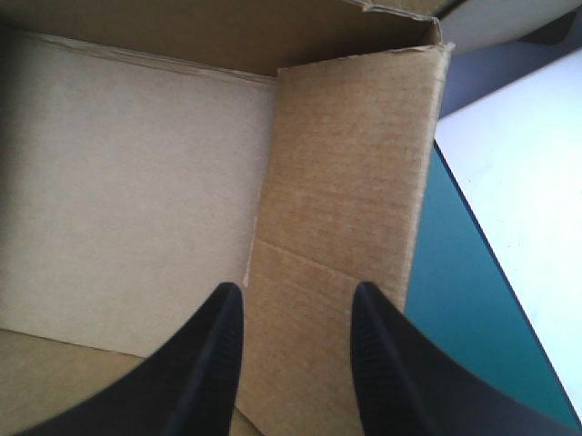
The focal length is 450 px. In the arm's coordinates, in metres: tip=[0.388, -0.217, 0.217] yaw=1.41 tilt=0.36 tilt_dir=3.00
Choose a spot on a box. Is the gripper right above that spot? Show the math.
Box: pixel (155, 133)
Going straight down, the gripper lands at: (293, 250)
Gap right in the picture ≈ -0.081 m
Gap up in the picture ≈ 0.067 m
Picture right, in the arm's axes = (cos(yaw), sin(yaw)) = (cos(1.41), sin(1.41)) = (0.160, 0.987)
Picture up, in the arm's axes = (-sin(yaw), cos(yaw)) = (-0.987, 0.160)
Move = gap right × picture right + gap up × picture up = -0.081 × (0.160, 0.987) + 0.067 × (-0.987, 0.160) = (-0.079, -0.069) m
Goal = tip + move = (0.388, -0.217) + (-0.079, -0.069) = (0.309, -0.286) m
Distance to move = √((-0.079)² + (-0.069)²) = 0.105 m
Lined up (within 0.02 m)? 0.105 ≥ 0.02, so no
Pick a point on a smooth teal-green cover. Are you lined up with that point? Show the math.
Smooth teal-green cover: pixel (461, 303)
Going straight down, the gripper lands at: (293, 250)
Gap right in the picture ≈ 0.101 m
Gap up in the picture ≈ -0.030 m
Picture right, in the arm's axes = (cos(yaw), sin(yaw)) = (cos(1.41), sin(1.41)) = (0.160, 0.987)
Picture up, in the arm's axes = (-sin(yaw), cos(yaw)) = (-0.987, 0.160)
Move = gap right × picture right + gap up × picture up = 0.101 × (0.160, 0.987) + (-0.030) × (-0.987, 0.160) = (0.046, 0.095) m
Goal = tip + move = (0.388, -0.217) + (0.046, 0.095) = (0.434, -0.122) m
Distance to move = √(0.046² + 0.095²) = 0.106 m
Lined up (within 0.02 m)? 0.106 ≥ 0.02, so no
